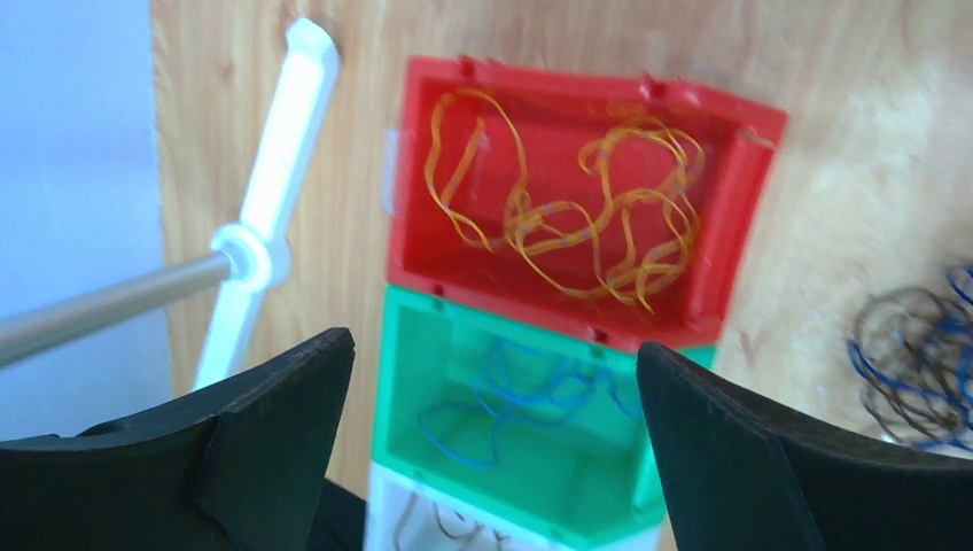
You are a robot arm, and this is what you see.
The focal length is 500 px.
In image terms, is the metal pole left of the end effector?

yes

How far forward must the end effector still travel before its fingertips come level with the metal pole? [millimetres] Number only.

57

